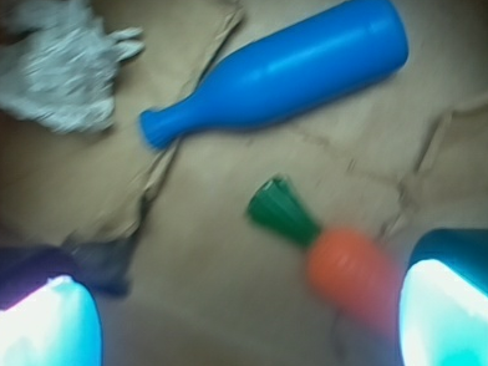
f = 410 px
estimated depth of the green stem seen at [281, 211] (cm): 17.3
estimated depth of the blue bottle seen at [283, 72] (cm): 15.7
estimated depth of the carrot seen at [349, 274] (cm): 16.0
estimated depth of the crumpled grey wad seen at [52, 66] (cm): 16.1
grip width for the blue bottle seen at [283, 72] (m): 0.033
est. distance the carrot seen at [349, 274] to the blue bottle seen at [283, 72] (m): 0.083
